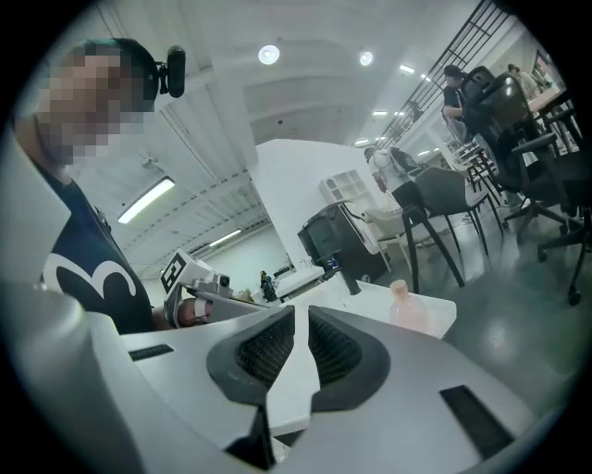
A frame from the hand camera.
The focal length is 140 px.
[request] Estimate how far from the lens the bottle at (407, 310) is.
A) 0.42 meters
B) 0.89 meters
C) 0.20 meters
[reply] C) 0.20 meters
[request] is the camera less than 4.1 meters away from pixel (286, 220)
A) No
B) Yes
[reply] B) Yes
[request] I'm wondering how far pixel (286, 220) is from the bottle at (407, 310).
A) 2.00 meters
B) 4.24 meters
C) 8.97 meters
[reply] A) 2.00 meters
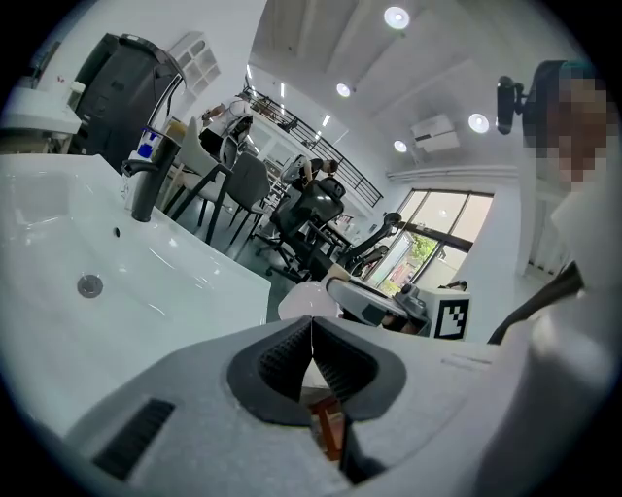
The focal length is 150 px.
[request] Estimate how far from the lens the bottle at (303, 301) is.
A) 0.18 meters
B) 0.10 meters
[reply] A) 0.18 meters
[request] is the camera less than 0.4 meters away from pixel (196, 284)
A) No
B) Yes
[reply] B) Yes
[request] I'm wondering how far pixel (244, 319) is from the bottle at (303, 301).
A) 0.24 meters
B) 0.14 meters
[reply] B) 0.14 meters
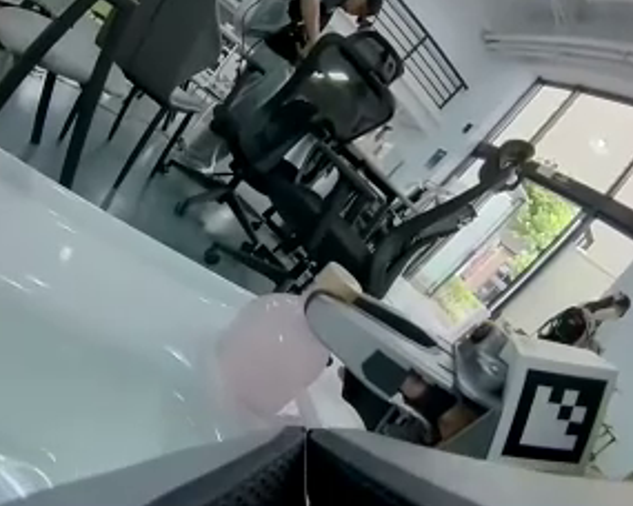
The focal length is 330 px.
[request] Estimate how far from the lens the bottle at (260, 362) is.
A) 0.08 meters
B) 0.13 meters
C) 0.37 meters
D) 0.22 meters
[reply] D) 0.22 meters
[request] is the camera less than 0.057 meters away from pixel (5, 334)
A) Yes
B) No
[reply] B) No
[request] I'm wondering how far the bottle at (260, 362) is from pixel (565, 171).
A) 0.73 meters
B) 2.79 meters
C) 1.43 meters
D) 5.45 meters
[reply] D) 5.45 meters
